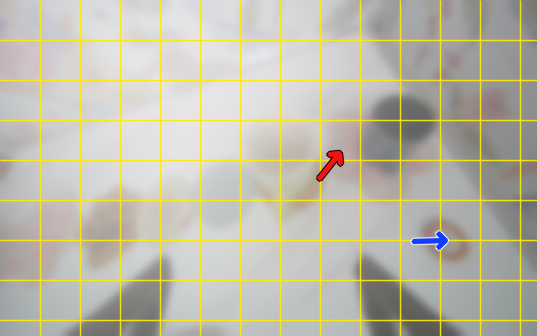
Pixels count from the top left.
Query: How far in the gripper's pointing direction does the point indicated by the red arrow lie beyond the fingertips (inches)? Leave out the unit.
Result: 8.0
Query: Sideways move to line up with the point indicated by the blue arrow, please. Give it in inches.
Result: right 8.5
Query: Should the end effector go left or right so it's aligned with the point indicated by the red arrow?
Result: right
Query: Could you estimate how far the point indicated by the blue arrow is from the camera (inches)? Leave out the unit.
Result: 8.6
